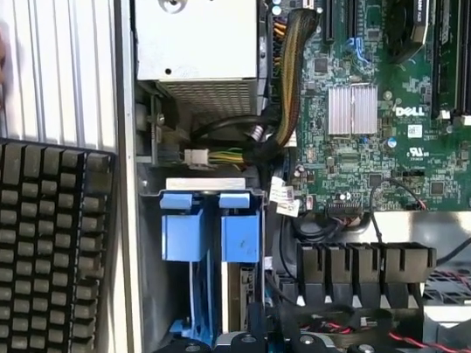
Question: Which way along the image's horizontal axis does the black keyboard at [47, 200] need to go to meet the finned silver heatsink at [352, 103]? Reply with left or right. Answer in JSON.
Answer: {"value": "right"}

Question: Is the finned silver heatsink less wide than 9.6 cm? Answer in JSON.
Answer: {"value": true}

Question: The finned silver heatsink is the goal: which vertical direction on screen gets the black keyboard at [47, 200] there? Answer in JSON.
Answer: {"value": "up"}

